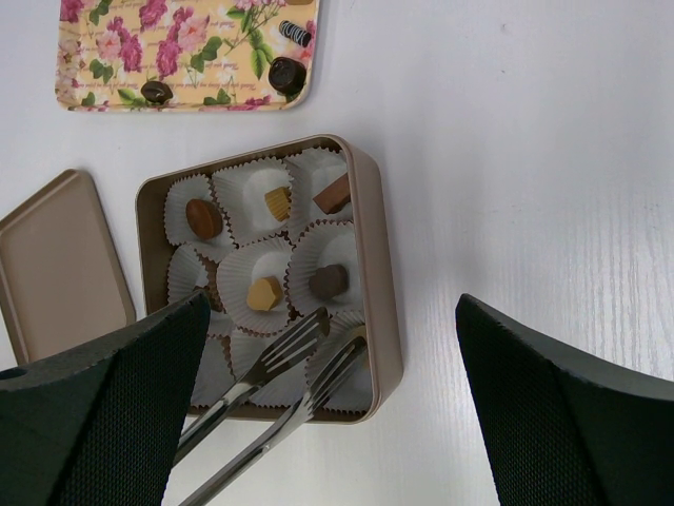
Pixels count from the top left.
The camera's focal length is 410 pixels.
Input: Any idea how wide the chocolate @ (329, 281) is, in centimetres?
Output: 2.9 cm
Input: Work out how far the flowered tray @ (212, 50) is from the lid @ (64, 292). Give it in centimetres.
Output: 30.1 cm
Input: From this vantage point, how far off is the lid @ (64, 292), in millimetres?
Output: 443 mm
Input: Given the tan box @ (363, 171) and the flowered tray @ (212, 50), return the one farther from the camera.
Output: the flowered tray
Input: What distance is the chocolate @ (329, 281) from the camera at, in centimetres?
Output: 30.1 cm
